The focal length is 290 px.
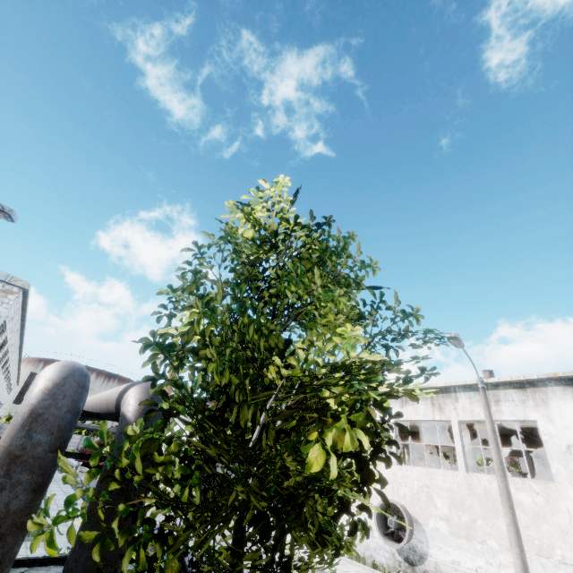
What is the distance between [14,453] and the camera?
2732mm

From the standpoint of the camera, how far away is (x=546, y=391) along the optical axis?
1446 cm

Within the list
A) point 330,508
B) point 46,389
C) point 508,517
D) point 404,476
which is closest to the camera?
point 46,389

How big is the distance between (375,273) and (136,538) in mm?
3664

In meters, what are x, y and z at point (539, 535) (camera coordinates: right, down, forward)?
(11.14, 10.98, 12.62)

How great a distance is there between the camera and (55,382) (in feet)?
10.7

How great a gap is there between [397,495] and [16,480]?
2068cm

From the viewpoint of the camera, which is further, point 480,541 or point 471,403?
point 471,403

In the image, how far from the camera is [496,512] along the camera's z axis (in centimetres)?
1395

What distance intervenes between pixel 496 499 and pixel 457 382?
565 centimetres

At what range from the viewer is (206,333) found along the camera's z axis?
5.80 feet

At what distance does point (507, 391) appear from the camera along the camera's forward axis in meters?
15.7

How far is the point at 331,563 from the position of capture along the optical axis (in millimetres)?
3928

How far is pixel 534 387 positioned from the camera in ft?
48.8

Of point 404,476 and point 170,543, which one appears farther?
point 404,476

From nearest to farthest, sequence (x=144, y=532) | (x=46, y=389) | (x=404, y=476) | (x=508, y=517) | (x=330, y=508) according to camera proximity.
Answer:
(x=144, y=532), (x=46, y=389), (x=330, y=508), (x=508, y=517), (x=404, y=476)

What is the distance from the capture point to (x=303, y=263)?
4.48 m

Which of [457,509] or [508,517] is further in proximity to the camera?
[457,509]

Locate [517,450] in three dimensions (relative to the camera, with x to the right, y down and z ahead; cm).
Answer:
(2084, 1479, 2580)

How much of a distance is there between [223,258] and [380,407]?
2782 mm

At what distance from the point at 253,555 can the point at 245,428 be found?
52.0 inches

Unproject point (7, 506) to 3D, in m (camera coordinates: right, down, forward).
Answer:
(-2.51, 1.98, 2.58)

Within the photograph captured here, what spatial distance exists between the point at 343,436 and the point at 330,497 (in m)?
0.52
